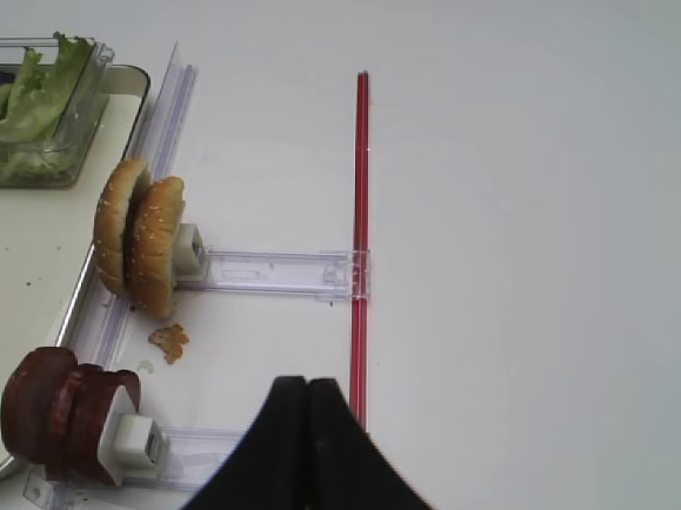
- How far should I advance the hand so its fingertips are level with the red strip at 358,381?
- 0.187 m
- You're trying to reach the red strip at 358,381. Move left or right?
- right
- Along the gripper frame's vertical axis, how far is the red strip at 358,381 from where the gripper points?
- 0.122 m down
